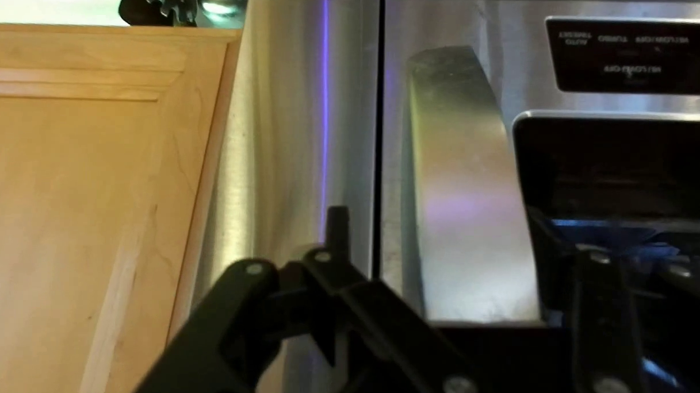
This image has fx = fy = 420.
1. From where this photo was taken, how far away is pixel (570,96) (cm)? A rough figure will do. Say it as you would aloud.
Twenty-one centimetres
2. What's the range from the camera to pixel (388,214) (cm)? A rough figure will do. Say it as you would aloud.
Nineteen centimetres
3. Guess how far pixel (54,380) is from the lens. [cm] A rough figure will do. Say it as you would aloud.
Twenty-six centimetres
